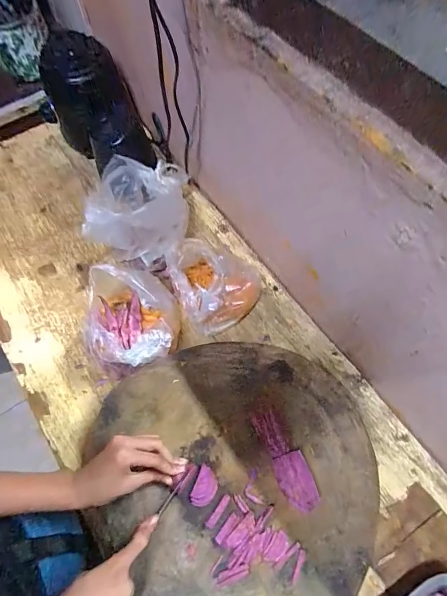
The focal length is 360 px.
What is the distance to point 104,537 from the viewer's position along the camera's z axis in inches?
17.52

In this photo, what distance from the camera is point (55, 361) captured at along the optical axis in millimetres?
568

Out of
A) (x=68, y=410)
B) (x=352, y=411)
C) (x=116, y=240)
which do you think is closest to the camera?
(x=352, y=411)

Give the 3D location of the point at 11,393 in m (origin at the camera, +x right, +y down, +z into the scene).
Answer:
(-0.768, 0.359, 1.299)

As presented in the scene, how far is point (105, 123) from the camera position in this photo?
0.676 meters

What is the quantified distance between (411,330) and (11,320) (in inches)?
23.72

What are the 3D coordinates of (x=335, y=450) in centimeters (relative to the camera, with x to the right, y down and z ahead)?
(14.4, 19.7, 42.9)

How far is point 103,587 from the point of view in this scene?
1.032 feet

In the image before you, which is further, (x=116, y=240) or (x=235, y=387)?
(x=116, y=240)

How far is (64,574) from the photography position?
379mm

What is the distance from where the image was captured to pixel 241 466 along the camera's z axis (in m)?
0.427

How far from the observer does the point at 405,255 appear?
334 millimetres

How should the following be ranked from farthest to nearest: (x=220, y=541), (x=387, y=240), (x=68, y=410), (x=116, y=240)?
(x=116, y=240)
(x=68, y=410)
(x=220, y=541)
(x=387, y=240)

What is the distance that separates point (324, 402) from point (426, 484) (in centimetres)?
18.3

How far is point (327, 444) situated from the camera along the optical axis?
1.420ft

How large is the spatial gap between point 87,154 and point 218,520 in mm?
705

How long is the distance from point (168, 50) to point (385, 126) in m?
0.289

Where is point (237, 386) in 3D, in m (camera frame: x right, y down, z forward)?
(0.020, 0.125, 0.478)

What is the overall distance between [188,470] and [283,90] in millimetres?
425

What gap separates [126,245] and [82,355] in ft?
0.620

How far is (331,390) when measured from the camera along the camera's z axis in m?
0.470

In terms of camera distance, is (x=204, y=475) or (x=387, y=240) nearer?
(x=387, y=240)

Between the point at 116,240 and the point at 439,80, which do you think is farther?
the point at 116,240
